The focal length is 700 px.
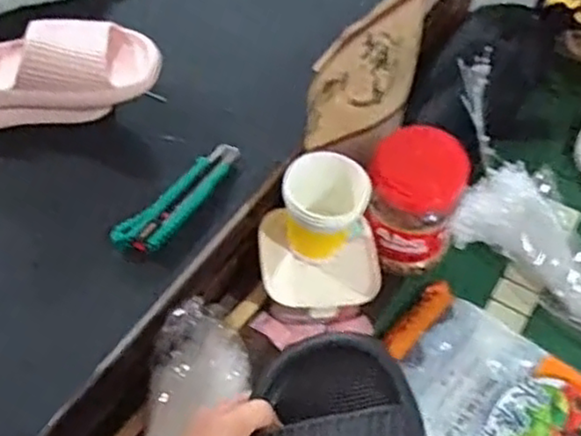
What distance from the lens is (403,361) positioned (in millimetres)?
679

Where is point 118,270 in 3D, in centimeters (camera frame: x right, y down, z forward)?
(-22.5, 6.8, 89.0)

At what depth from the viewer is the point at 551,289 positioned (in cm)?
73.5

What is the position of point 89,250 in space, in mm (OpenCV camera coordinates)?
(-256, 42, 863)

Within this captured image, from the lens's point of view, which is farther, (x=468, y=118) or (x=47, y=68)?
(x=468, y=118)

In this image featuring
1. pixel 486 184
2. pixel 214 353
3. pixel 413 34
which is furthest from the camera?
pixel 486 184

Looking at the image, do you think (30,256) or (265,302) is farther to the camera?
(30,256)

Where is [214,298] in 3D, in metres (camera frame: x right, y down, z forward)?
(-0.080, 0.084, 0.720)

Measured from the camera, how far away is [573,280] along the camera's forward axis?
72.9 cm

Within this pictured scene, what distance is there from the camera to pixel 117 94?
2.250 ft

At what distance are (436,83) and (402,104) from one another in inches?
4.63

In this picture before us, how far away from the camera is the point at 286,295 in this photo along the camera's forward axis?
679 millimetres

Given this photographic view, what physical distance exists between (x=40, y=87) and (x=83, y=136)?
0.149 meters

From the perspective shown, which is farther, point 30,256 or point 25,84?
point 30,256

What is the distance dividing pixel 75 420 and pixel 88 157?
0.357m

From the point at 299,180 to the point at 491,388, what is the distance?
26.7 centimetres

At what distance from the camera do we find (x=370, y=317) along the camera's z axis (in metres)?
0.729

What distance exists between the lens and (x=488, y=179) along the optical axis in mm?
777

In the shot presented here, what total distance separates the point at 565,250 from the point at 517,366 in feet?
0.436

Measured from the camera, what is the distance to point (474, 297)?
2.452 feet

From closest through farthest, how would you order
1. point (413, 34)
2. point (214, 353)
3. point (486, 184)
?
point (214, 353) → point (413, 34) → point (486, 184)

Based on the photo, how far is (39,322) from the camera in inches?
33.09

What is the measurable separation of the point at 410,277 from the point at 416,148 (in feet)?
0.461
